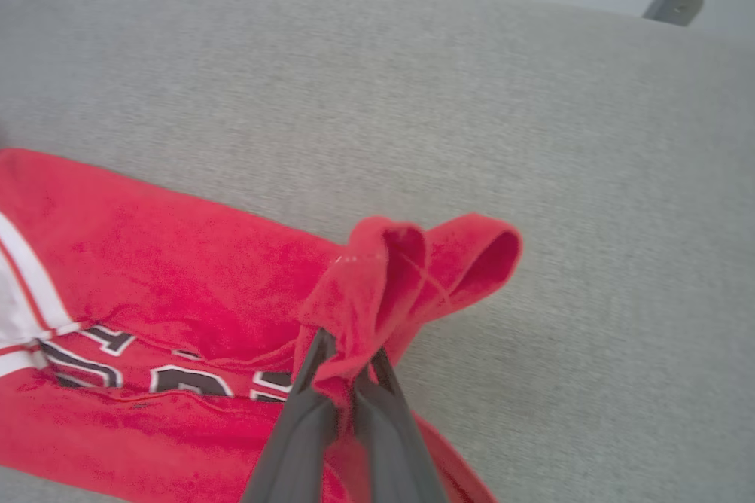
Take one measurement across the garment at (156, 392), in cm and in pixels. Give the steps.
Physical size ≈ 15.5 cm
Endpoints: (134, 501), (198, 198)
Apparent size = √((198 - 134)² + (501 - 198)²) = 310 px
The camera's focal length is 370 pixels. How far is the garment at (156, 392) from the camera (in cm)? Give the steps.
Distance from the camera = focal length × physical size / apparent size = 370 × 15.5 / 310 = 18.5 cm
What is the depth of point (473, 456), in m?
0.175
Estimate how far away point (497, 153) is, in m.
0.217
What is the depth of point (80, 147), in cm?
23.2
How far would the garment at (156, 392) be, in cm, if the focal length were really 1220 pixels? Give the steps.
Distance from the camera = focal length × physical size / apparent size = 1220 × 15.5 / 310 = 61.0 cm
